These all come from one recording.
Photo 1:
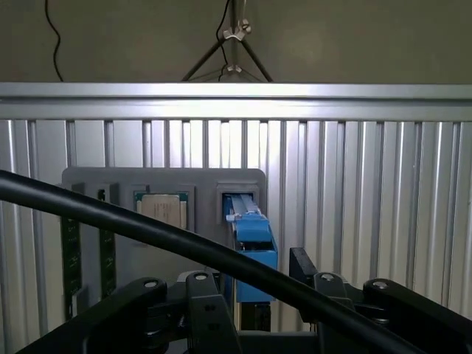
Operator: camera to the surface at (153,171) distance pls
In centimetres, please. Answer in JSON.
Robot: {"estimate_cm": 29.4}
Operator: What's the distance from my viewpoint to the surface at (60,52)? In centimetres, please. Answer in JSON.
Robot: {"estimate_cm": 112.4}
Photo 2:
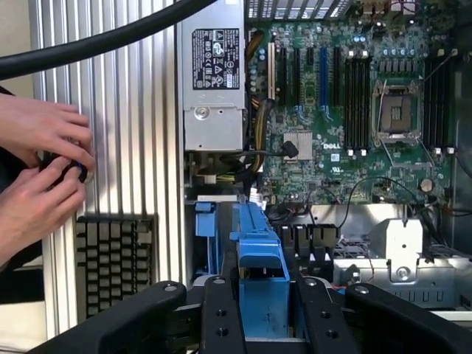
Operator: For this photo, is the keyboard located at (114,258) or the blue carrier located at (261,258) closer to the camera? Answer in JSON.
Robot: {"estimate": "blue carrier"}
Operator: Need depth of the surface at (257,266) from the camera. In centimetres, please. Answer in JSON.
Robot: {"estimate_cm": 12.0}
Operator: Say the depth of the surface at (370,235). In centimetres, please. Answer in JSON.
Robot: {"estimate_cm": 43.8}
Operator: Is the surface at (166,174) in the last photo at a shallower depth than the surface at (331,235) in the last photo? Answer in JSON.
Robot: {"estimate": false}
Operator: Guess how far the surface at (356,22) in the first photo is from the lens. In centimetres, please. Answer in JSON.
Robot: {"estimate_cm": 114.6}
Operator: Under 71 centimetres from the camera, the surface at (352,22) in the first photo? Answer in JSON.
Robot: {"estimate": false}
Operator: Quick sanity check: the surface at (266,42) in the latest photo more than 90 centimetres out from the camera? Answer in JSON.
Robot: {"estimate": false}
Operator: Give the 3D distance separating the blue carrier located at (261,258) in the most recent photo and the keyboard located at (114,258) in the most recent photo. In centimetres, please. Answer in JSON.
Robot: {"estimate_cm": 41.1}
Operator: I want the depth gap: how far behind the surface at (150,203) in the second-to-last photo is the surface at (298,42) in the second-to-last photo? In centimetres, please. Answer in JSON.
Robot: {"estimate_cm": 86.0}
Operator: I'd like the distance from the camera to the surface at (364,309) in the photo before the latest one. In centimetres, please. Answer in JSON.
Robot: {"estimate_cm": 9.8}
